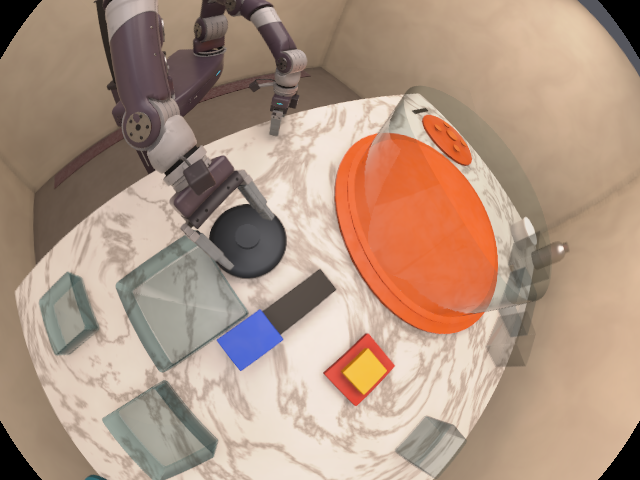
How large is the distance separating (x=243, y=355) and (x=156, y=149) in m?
0.340

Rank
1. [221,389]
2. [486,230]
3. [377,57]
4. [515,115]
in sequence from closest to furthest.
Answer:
[221,389]
[486,230]
[515,115]
[377,57]

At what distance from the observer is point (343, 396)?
41.8 cm

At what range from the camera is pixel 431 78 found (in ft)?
4.808

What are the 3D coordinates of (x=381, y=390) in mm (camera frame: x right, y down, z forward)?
(152, 371, 444)

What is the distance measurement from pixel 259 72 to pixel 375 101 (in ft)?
5.711

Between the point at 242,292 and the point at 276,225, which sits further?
the point at 276,225

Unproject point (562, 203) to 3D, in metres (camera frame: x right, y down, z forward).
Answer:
(2.073, -0.312, 1.048)

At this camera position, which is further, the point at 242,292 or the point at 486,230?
the point at 486,230

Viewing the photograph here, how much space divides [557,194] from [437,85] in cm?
144.7

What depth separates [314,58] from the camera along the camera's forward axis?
2.068 metres

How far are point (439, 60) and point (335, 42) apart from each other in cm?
129.2

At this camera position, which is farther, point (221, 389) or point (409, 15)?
point (409, 15)

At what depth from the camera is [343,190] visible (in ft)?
1.959

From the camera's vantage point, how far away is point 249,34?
132.7 centimetres

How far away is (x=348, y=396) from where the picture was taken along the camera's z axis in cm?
40.8

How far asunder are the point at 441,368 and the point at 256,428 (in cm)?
52.1

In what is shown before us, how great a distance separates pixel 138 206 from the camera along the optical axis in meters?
0.431

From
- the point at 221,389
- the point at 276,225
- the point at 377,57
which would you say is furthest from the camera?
the point at 377,57

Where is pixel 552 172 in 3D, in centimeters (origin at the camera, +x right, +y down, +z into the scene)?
(191.4, -55.6, 103.1)

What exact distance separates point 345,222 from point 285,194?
0.171m

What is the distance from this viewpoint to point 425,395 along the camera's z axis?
0.464 metres

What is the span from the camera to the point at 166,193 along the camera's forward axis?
0.467m
